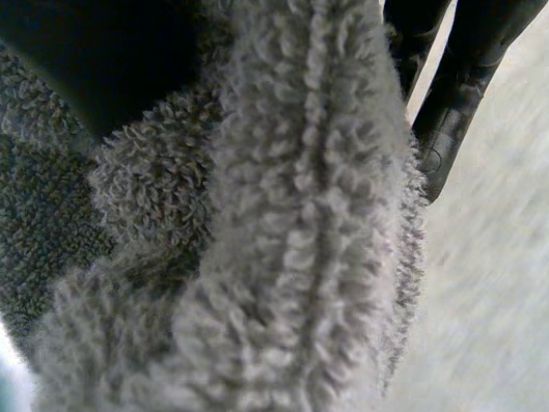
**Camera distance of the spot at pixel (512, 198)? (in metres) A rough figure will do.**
approx. 0.48 m

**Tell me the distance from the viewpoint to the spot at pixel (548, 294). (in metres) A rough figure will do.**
approx. 0.47 m

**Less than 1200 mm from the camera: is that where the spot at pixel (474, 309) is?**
yes

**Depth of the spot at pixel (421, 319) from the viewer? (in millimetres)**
approx. 477 mm

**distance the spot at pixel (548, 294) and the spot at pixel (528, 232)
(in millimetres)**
approx. 77 mm

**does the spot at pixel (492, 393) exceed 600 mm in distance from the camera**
no

